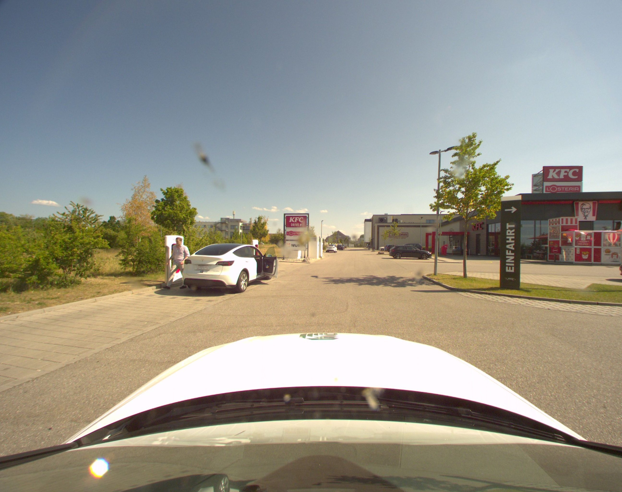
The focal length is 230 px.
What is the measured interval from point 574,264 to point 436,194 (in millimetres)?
16971

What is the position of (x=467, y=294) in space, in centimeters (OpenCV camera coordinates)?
(457, 149, 701)

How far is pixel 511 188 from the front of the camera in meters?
8.65

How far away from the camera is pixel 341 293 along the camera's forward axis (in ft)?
24.5

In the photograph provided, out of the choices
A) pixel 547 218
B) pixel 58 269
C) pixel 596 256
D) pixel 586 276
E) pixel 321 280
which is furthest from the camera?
pixel 547 218

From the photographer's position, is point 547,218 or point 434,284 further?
point 547,218

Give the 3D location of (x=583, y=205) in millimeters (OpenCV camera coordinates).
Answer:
(27123, -3952, 23529)

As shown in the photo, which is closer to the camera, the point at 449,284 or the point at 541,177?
the point at 449,284

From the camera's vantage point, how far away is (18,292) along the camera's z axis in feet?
20.7

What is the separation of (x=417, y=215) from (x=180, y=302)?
6395 cm

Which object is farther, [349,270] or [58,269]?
[349,270]

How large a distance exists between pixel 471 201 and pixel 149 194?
3266 centimetres

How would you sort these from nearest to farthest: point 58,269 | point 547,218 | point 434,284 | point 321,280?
1. point 58,269
2. point 434,284
3. point 321,280
4. point 547,218

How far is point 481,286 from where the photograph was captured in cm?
799

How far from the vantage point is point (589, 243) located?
59.2 feet

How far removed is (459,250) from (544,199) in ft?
41.3

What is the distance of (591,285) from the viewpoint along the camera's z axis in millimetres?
8791

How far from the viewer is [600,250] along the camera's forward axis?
1790cm

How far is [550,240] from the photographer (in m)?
20.5

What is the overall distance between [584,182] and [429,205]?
222 ft

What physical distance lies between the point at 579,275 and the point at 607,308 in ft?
32.8

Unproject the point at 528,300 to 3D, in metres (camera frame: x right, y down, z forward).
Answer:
(5.87, 1.52, 6.42)

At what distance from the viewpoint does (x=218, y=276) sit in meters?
7.11
